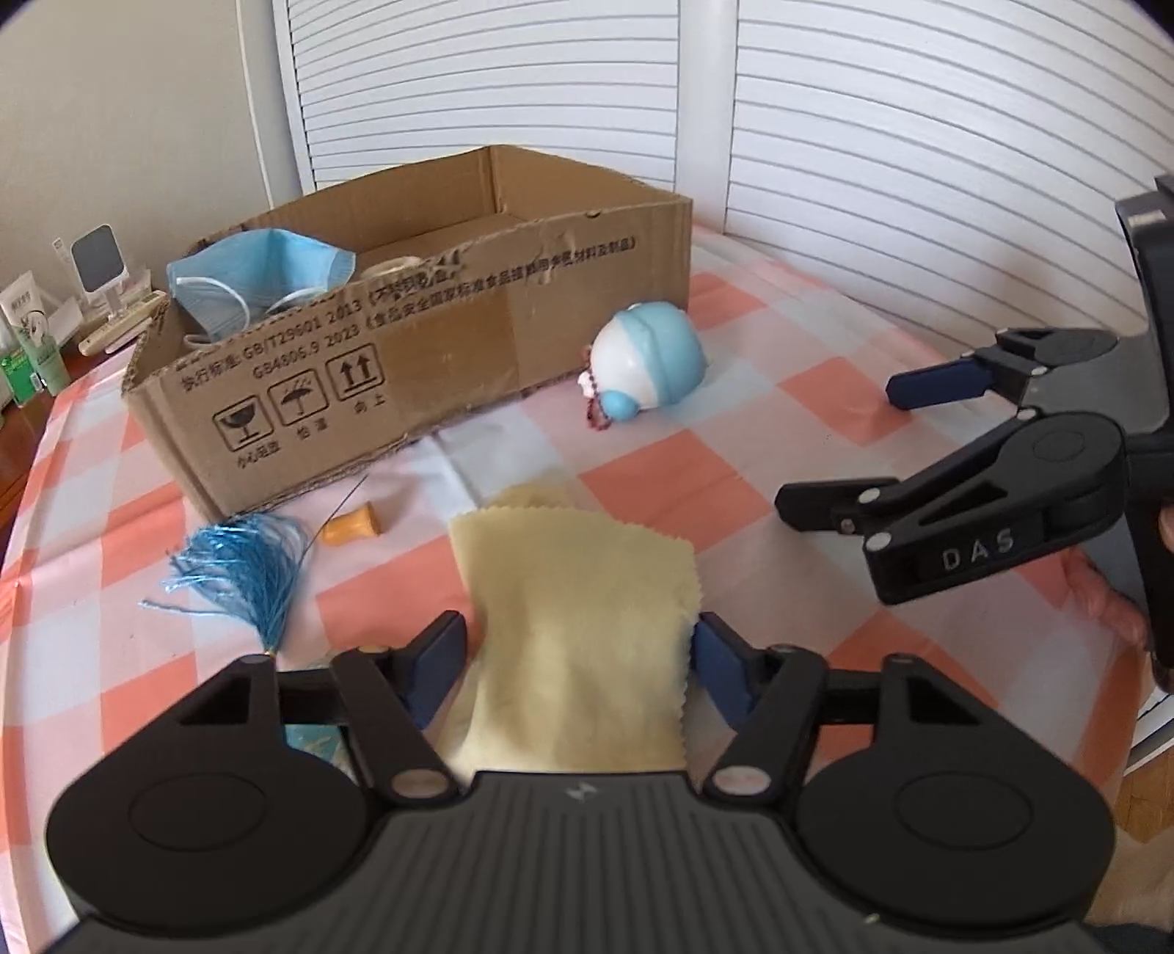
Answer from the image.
Q1. Measured from the camera, what are the coordinates of the round blue-and-white toy along x right, y down, z forward? Please use cm.
A1. (2.6, -5.4, 21.3)

Q2. Estimate the camera-relative 3D coordinates of the blue face mask. Units: cm. Axes: x right, y down, z forward.
A2. (-19.6, -13.3, 27.0)

